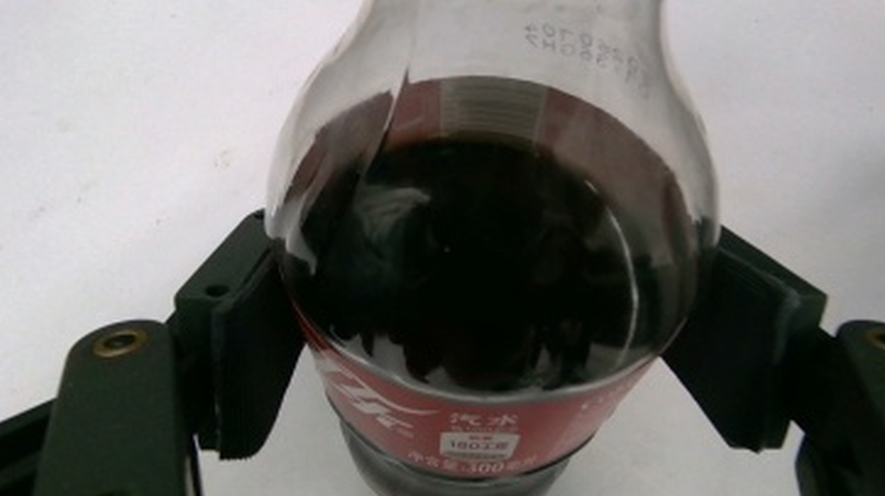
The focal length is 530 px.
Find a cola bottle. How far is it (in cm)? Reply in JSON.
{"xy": [495, 228], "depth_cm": 6.5}
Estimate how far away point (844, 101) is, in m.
0.266
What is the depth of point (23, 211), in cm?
21.5
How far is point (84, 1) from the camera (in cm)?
29.9
